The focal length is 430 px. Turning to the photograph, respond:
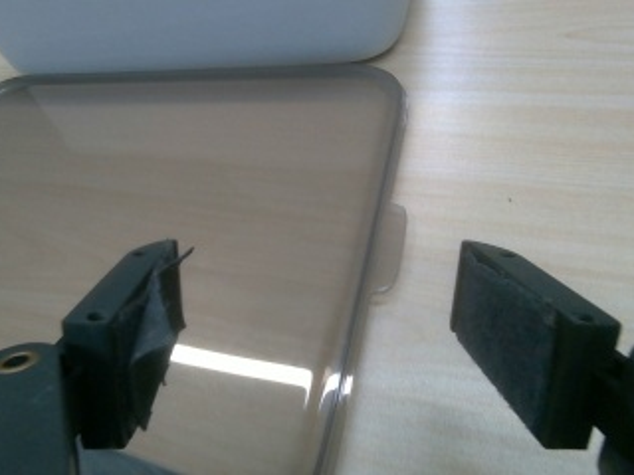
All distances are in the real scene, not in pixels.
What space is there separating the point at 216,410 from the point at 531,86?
0.210 m

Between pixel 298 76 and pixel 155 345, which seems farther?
pixel 298 76

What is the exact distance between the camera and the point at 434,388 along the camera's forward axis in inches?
5.58

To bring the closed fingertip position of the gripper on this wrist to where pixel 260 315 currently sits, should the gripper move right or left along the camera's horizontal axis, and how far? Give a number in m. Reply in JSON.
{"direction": "left", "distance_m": 0.021}

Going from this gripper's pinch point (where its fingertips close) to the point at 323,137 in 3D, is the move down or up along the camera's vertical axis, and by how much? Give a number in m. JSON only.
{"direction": "up", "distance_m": 0.058}

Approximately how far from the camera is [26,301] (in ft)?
0.612

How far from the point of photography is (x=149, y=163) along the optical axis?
234mm

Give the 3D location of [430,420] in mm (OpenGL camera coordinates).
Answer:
(35, -57, -136)

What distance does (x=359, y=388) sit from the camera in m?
0.145

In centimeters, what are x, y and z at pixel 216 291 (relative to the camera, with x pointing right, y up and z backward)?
(-4.2, -2.3, -17.6)

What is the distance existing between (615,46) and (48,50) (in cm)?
35.0

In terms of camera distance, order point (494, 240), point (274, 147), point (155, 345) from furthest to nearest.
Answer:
1. point (274, 147)
2. point (494, 240)
3. point (155, 345)

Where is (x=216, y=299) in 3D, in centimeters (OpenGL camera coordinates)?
(-4.1, -2.6, -17.4)

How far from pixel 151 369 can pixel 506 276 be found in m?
0.069

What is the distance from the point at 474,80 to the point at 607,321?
0.626 ft

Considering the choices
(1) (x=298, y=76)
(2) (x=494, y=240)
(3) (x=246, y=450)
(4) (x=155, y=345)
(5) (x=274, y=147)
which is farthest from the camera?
(1) (x=298, y=76)

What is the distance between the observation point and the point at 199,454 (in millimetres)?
139

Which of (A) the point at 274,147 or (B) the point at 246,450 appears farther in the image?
(A) the point at 274,147

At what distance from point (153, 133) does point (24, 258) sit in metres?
0.099

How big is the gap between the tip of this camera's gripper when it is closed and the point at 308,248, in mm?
70

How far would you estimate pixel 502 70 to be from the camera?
0.233 metres

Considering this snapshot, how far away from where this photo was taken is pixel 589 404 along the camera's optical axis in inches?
2.89

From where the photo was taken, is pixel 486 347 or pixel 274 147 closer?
pixel 486 347

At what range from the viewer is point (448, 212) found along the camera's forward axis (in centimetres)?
18.3

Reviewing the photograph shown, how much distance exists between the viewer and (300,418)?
0.466 ft

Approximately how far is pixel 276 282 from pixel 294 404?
0.050m

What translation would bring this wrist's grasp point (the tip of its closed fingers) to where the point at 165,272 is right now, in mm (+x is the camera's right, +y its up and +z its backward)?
(-30, -1, 27)
